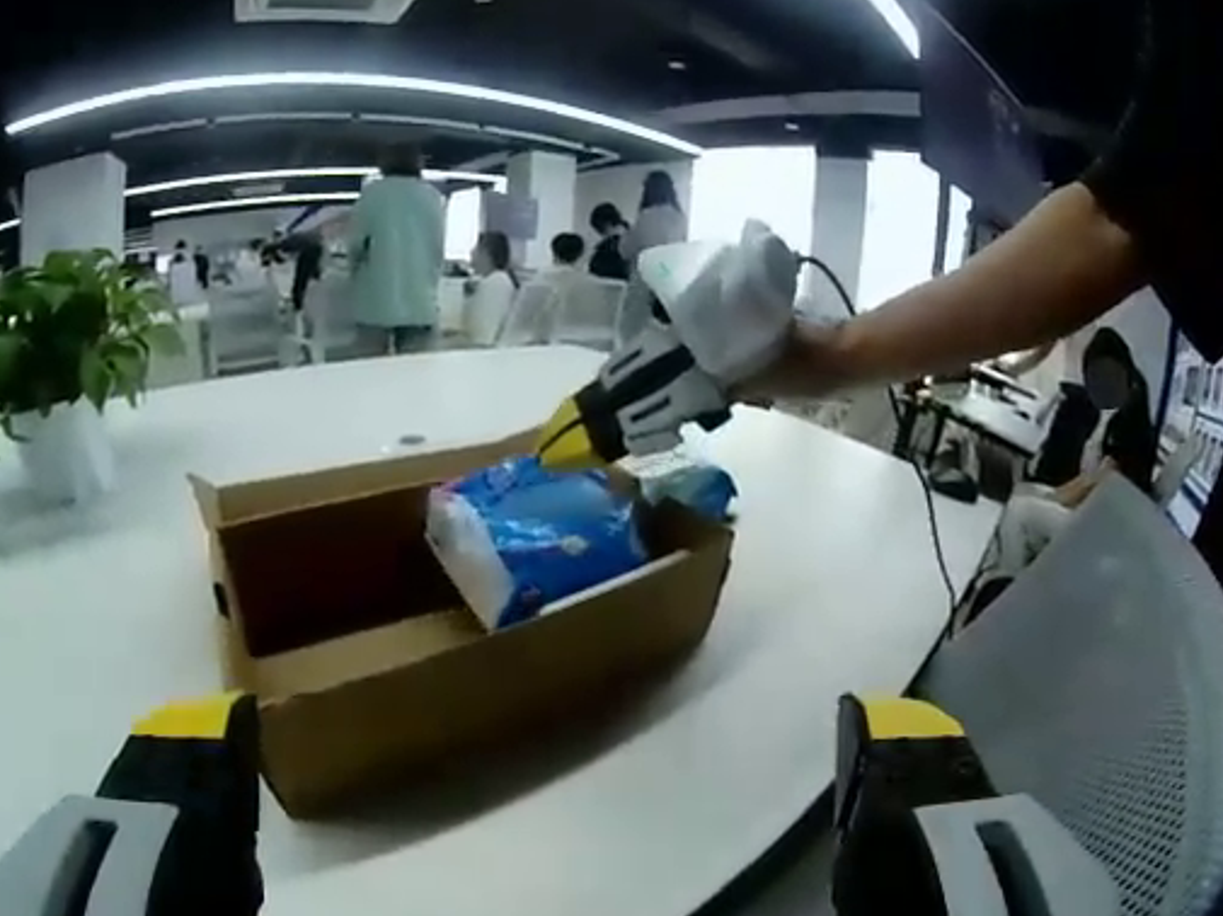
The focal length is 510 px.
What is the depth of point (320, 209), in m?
5.588
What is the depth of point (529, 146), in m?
5.576
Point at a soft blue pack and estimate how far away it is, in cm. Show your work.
Location: (526, 536)
Edges: (447, 568), (610, 494)
Apparent size = √((610 − 447)² + (568 − 494)²) = 179 px
True size ≈ 11.3 cm
Depth = focal length × true size / apparent size = 510 × 11.3 / 179 = 32.2 cm
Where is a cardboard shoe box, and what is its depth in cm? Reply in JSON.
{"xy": [369, 730], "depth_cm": 19.9}
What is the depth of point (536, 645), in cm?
23.5
